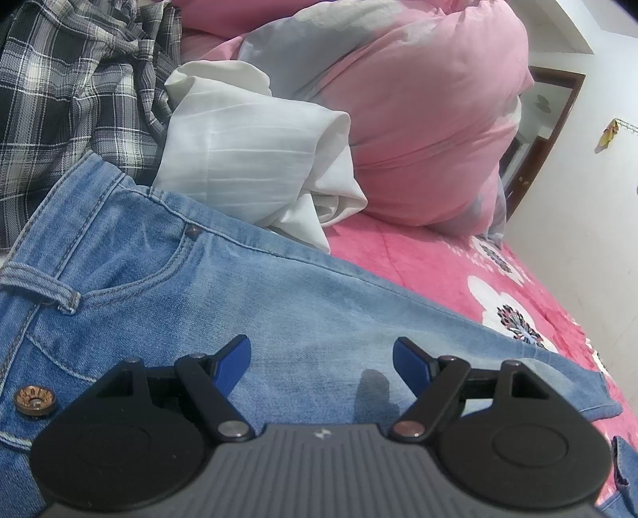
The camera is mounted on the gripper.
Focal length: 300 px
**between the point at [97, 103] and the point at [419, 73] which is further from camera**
The point at [419, 73].

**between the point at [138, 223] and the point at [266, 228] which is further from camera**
The point at [266, 228].

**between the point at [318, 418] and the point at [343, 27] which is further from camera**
The point at [343, 27].

